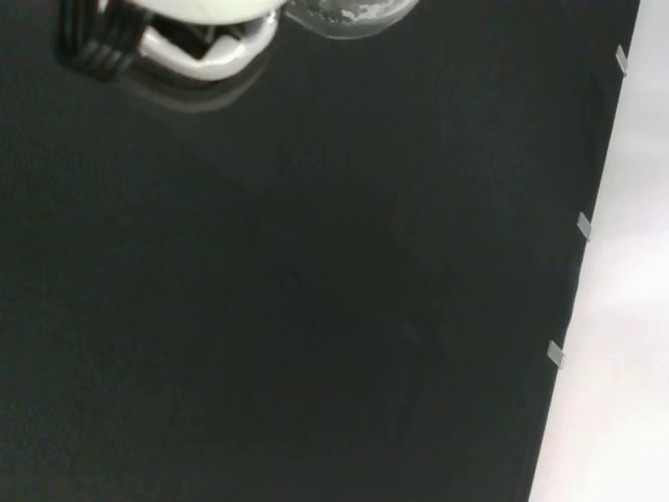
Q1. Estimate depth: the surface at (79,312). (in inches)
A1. 12.4 in

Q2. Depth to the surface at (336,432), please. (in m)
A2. 0.463 m

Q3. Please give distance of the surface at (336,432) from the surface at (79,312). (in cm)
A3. 21.9 cm

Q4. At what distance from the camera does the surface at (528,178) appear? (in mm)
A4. 685 mm

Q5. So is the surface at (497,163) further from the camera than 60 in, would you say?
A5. no

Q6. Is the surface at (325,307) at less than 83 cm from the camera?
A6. yes

